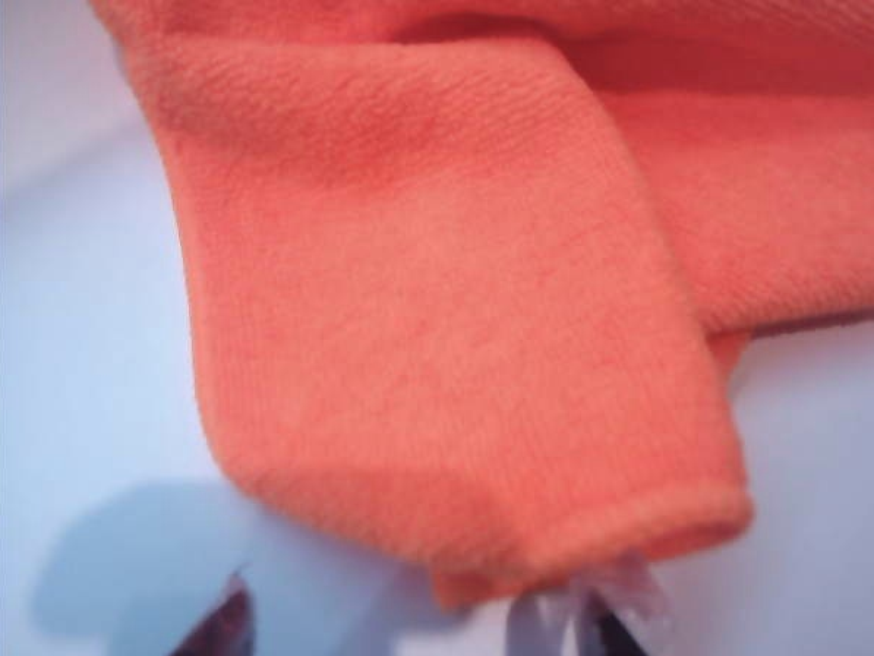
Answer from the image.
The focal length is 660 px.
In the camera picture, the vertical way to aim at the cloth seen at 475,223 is up.
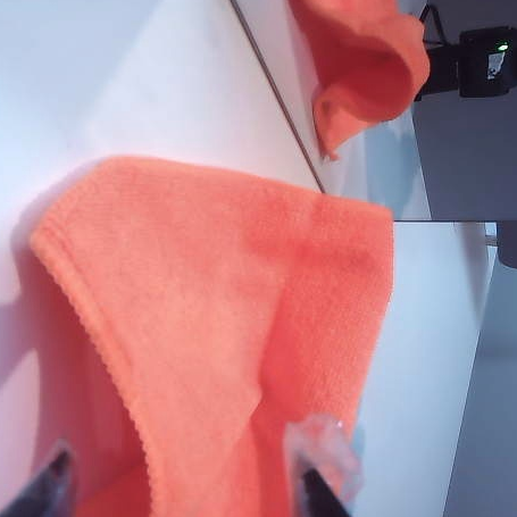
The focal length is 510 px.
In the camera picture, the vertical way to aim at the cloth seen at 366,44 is up.
